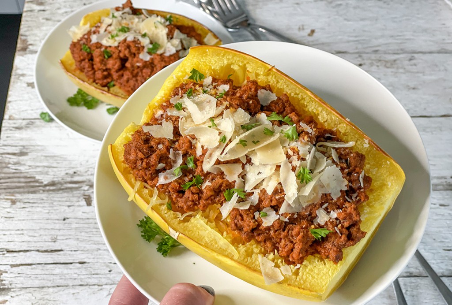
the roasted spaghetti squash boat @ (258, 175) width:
0.14 m.
